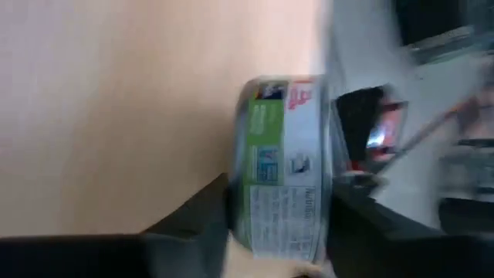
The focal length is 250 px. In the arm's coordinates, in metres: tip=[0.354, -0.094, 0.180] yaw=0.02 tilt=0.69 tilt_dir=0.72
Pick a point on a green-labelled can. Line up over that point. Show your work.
Green-labelled can: pixel (282, 167)
Going straight down, the gripper lands at: (232, 176)
Gap right in the picture: about -0.016 m, after correcting for the viewing angle (in raw pixels, the point is right of the landing spot)
Gap up in the picture: about 0.008 m
Picture right, in the arm's axes = (cos(yaw), sin(yaw)) = (cos(0.02), sin(0.02)) = (1.000, 0.020)
Picture up, in the arm's axes = (-sin(yaw), cos(yaw)) = (-0.020, 1.000)
Move = gap right * picture right + gap up * picture up = -0.016 * (1.000, 0.020) + 0.008 * (-0.020, 1.000) = (-0.016, 0.008) m
New position = tip + move = (0.354, -0.094) + (-0.016, 0.008) = (0.338, -0.086) m
Length of the move = sqrt((-0.016)^2 + 0.008^2) = 0.018 m
Lined up before the move (within 0.02 m)? 0.018 < 0.02, so yes
